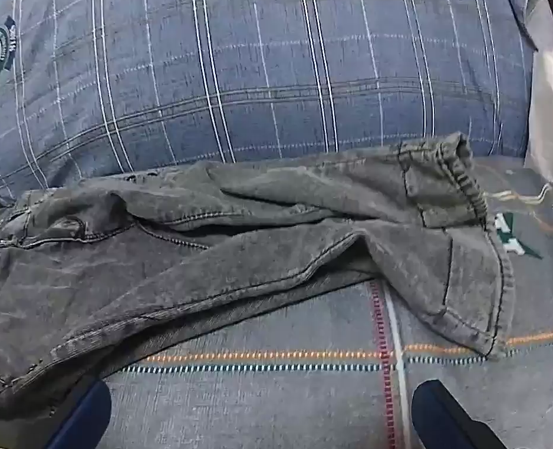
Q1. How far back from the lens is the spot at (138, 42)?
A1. The camera sees the spot at (138, 42) at a depth of 46.4 cm.

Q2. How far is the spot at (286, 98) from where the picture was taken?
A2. The estimated depth of the spot at (286, 98) from the camera is 51.9 cm.

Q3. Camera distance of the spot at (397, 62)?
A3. The spot at (397, 62) has a depth from the camera of 50.0 cm.

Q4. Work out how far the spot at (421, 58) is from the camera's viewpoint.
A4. The distance between the lens and the spot at (421, 58) is 49.8 cm.

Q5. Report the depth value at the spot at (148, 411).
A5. The spot at (148, 411) has a depth from the camera of 20.5 cm.

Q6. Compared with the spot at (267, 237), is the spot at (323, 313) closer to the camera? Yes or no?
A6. Yes

